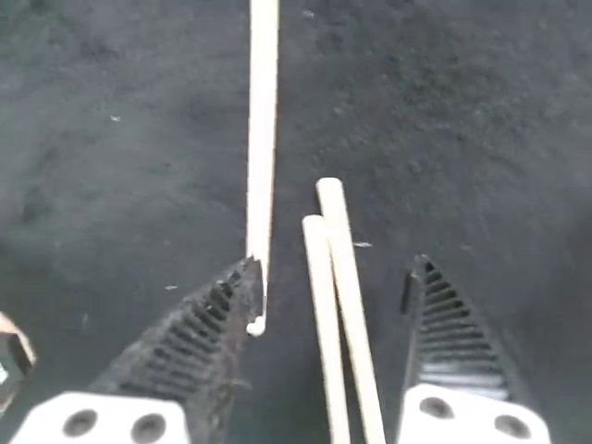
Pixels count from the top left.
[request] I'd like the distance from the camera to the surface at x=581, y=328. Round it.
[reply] 15 cm or so.
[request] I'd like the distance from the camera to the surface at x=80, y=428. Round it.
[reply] 7 cm or so.
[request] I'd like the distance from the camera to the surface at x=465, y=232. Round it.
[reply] 14 cm or so.
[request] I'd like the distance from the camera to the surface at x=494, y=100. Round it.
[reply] 13 cm or so.
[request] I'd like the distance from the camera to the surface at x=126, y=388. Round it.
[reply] 8 cm or so.
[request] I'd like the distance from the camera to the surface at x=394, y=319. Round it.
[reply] 14 cm or so.
